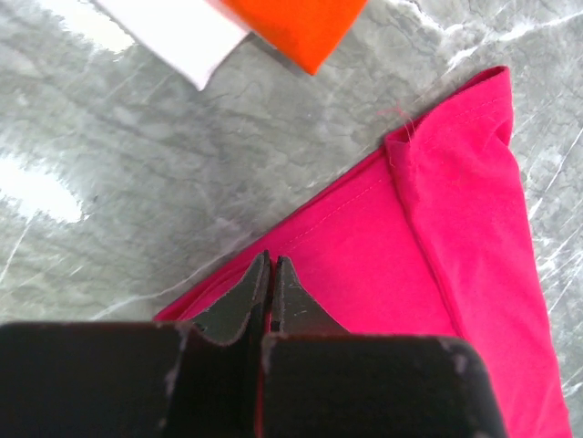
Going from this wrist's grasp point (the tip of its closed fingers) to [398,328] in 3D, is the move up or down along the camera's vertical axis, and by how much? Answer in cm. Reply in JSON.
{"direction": "down", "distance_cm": 5.8}

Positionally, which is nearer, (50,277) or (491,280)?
(50,277)

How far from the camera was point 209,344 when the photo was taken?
4.1cm

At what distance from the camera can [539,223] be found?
27.8 cm

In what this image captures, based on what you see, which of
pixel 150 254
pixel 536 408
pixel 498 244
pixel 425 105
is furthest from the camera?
pixel 536 408

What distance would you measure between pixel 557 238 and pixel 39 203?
360 mm

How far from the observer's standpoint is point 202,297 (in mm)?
189

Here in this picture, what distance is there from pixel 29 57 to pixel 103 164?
4.6 cm

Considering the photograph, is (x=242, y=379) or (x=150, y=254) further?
(x=150, y=254)

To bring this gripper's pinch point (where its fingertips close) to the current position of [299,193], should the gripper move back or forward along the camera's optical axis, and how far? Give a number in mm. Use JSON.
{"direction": "forward", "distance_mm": 44}

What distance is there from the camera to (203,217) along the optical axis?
0.18m

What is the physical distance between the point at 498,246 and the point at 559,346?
0.20 m

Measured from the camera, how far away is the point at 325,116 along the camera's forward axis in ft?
0.60

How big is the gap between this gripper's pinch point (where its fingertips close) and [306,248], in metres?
0.06

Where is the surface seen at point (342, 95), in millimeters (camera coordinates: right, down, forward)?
(27, -64, 182)

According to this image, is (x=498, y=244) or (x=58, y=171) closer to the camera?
(x=58, y=171)

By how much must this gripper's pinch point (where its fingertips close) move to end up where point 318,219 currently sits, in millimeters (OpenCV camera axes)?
(21, -19, 49)

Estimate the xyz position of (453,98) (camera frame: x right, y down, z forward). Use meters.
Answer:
(0.086, -0.065, 0.187)

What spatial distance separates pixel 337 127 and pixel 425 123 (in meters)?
0.05

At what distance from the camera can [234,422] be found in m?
0.06

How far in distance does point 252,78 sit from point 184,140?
0.04 m

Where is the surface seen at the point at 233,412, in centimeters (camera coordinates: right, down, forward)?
(-1.0, 3.3, 6.1)

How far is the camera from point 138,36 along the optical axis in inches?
5.34

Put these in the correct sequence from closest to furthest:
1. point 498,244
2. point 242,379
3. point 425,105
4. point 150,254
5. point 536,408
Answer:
point 242,379
point 150,254
point 425,105
point 498,244
point 536,408

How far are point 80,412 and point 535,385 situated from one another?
1.447ft

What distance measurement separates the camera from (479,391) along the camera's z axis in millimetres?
30

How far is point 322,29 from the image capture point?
0.14 metres
